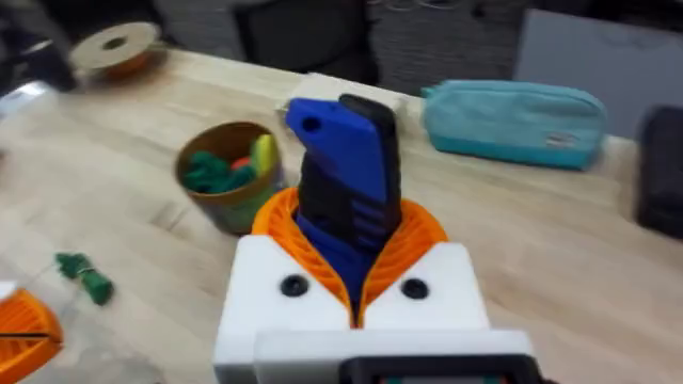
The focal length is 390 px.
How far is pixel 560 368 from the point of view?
39.0cm

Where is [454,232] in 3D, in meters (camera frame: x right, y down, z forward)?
(0.142, 0.060, 0.515)

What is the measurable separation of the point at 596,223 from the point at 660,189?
7.8cm

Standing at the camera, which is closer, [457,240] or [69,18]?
[457,240]

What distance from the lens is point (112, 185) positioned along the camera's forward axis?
0.654 metres

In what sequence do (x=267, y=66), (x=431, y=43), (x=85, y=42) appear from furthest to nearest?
1. (x=431, y=43)
2. (x=267, y=66)
3. (x=85, y=42)

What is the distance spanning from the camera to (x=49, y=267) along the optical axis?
54.8 centimetres

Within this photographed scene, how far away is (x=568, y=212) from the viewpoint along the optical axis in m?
0.515

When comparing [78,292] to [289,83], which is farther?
[289,83]

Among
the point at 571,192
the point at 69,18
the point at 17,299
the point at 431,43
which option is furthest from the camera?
the point at 431,43

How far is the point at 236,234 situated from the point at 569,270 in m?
0.420

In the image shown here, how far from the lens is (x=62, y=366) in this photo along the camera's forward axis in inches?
17.57

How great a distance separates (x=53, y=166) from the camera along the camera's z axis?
0.703 meters

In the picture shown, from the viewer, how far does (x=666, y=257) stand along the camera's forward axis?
457 mm

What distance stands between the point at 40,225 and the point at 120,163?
0.152m

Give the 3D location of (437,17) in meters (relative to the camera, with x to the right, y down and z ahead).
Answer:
(0.618, -1.155, 2.663)

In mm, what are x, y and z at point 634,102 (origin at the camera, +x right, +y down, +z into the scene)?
(931, -270, 1259)

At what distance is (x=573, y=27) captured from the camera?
1.264 meters

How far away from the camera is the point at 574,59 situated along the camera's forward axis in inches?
51.62

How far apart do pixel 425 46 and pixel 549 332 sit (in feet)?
7.504

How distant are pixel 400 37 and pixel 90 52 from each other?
6.610 ft

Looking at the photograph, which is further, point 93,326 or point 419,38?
point 419,38

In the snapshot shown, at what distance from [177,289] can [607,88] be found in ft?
4.642
